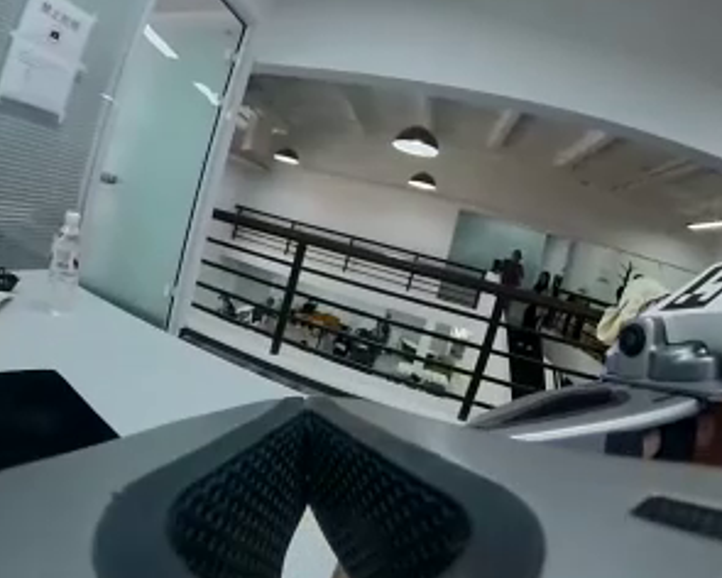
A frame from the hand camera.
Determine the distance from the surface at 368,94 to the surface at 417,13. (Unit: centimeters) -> 265.1 cm
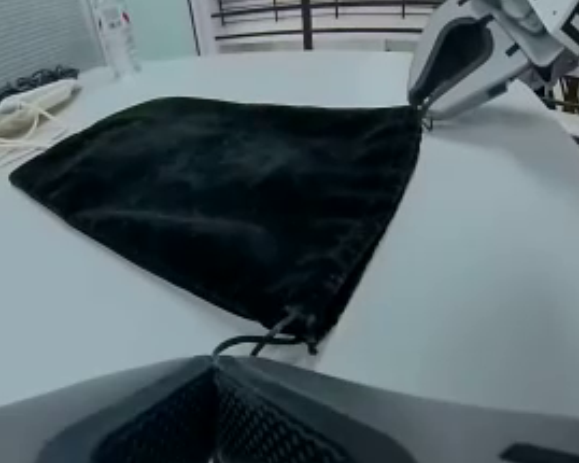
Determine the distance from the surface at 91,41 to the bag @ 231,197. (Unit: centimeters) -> 155.4 cm
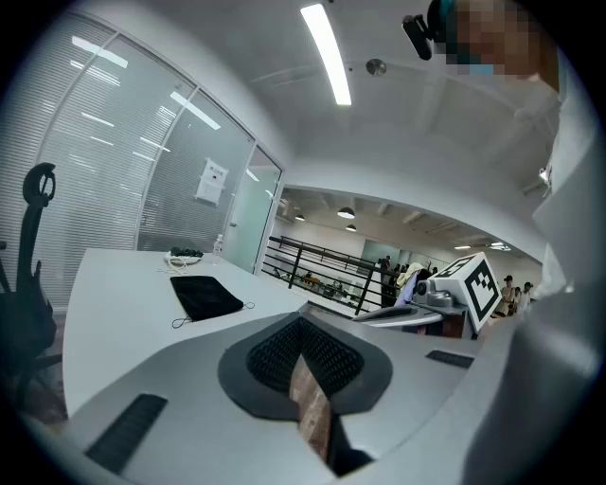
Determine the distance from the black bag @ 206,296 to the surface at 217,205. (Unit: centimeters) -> 145.6 cm
